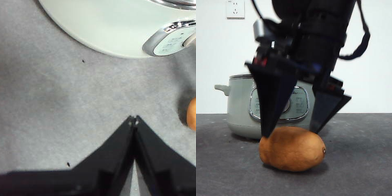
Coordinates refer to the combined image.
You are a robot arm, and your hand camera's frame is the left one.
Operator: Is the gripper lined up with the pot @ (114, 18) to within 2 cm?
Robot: Nope.
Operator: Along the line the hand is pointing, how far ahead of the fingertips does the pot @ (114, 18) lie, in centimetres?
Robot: 13.2
